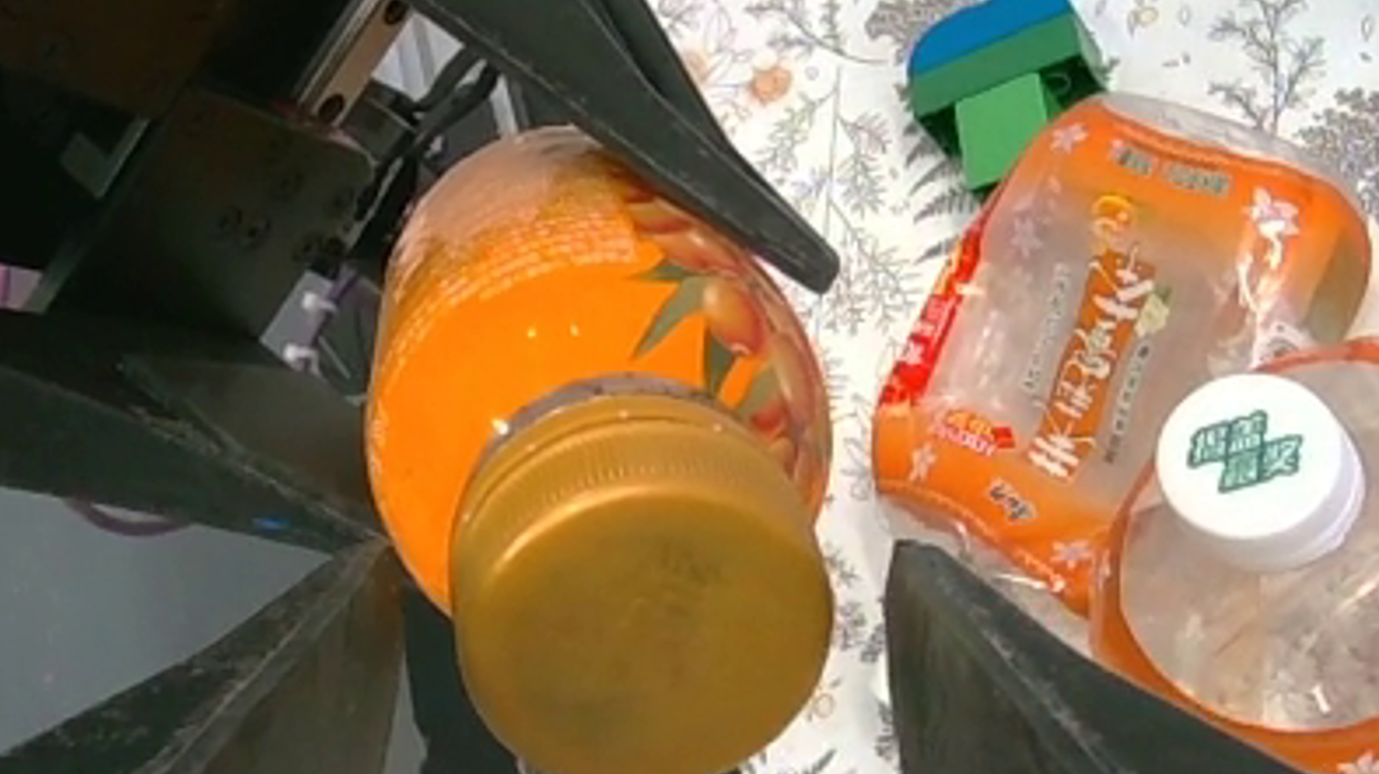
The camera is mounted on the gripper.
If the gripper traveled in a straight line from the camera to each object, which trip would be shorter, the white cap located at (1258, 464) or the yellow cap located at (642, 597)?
the yellow cap
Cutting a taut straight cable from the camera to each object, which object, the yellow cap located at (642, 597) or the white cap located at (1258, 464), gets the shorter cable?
the yellow cap
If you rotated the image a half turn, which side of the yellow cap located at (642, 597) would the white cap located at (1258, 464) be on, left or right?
left
